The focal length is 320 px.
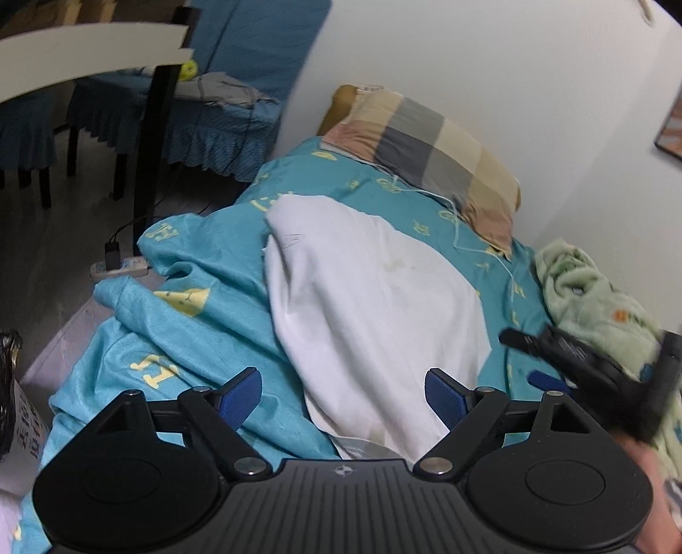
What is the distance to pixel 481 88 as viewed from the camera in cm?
98.5

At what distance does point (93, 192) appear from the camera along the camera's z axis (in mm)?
862

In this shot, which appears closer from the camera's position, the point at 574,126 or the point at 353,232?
the point at 353,232

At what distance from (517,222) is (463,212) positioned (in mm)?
578

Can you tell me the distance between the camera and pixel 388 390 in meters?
0.235

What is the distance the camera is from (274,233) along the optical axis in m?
0.363

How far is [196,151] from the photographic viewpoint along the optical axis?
0.846 meters

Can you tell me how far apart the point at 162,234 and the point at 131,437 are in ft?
1.359

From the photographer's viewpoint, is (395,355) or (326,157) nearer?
(395,355)

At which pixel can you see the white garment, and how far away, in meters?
[367, 307], 0.291 meters

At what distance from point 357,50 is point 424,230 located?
86.0 centimetres

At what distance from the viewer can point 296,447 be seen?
22.7 centimetres

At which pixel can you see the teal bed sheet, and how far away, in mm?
(192,307), 294 mm

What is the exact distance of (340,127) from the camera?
3.039ft

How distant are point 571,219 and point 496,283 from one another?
0.860 metres

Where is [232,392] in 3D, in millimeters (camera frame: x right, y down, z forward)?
(-41, 35, 109)

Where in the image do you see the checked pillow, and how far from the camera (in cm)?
[435,149], 93.9 cm

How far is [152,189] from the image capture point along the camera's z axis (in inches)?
26.43

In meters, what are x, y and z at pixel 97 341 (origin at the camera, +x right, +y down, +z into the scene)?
(-0.249, 0.044, 0.247)

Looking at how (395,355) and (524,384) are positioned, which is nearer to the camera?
(395,355)
